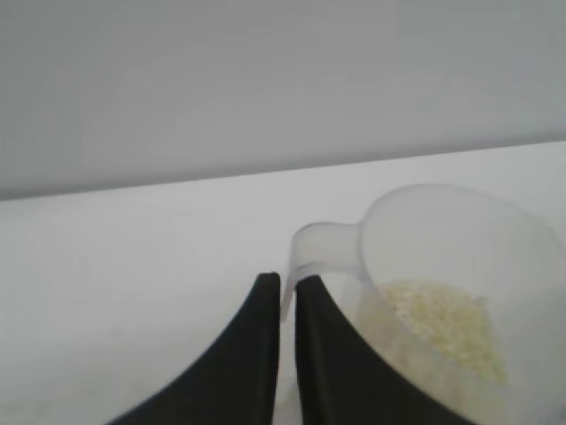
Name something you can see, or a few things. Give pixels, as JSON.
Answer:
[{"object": "rice scoop", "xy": [442, 293]}]

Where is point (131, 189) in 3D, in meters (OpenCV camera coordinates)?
(-0.101, -0.007, 0.293)

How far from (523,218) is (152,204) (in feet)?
0.778

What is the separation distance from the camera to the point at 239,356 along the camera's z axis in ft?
0.262

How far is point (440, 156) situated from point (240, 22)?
7.56 inches

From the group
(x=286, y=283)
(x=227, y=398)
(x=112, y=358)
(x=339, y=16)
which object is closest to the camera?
(x=227, y=398)

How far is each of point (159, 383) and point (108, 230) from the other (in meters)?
0.104

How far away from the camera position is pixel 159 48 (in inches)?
10.39

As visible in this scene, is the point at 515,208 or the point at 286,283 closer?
the point at 286,283

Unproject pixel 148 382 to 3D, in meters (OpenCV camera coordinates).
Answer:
(-0.058, 0.075, 0.189)

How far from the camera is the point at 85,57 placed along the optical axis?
255 millimetres

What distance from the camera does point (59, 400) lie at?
0.179 metres

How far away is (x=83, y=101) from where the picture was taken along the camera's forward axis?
26.7cm

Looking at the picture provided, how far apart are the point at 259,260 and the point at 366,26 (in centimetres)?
16.8

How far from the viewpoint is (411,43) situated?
314 millimetres

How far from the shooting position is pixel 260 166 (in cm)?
33.0

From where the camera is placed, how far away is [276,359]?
81mm

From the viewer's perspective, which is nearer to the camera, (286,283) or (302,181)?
(286,283)
